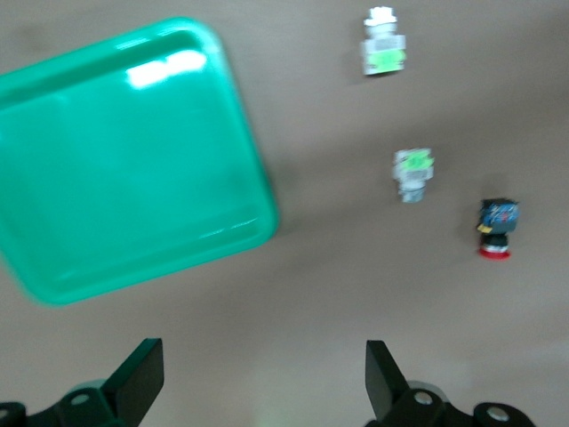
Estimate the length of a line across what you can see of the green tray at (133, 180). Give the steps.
True span ≈ 26.7 cm
Edges: (79, 50), (155, 277)
Span in the image = √((155 − 79)² + (277 − 50)²) = 239 px
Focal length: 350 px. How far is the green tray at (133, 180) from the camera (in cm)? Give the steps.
Depth = focal length × true span ÷ span in the image = 350 × 26.7 ÷ 239 = 39.1 cm
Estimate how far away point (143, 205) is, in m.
0.428
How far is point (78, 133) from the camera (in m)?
0.393
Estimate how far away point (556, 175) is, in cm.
44.7
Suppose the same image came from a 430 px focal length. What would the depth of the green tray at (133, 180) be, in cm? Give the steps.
Depth = focal length × true span ÷ span in the image = 430 × 26.7 ÷ 239 = 48.0 cm
